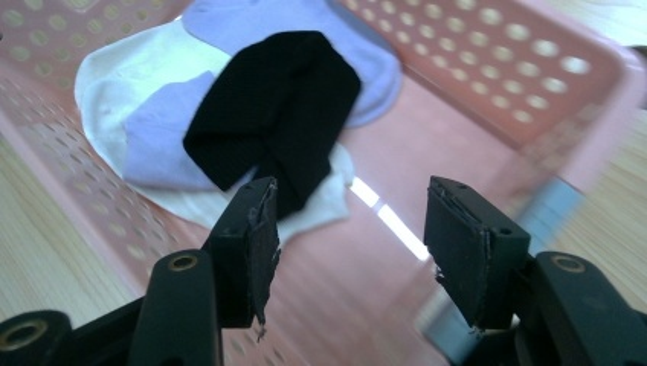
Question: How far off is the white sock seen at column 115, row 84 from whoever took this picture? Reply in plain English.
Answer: Looks like 22.7 centimetres.

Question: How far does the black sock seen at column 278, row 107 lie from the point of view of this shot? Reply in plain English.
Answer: Estimated at 20.5 centimetres.

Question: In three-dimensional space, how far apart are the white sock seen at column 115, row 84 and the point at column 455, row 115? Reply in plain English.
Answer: Around 23.3 centimetres, point to point.

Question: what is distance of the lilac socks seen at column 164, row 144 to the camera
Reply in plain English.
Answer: 20.7 centimetres from the camera.

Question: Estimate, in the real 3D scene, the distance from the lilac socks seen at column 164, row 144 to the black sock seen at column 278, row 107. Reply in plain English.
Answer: Best guess: 7.6 centimetres.

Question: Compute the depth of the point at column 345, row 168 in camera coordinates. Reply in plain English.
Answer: About 21.4 centimetres from the camera.

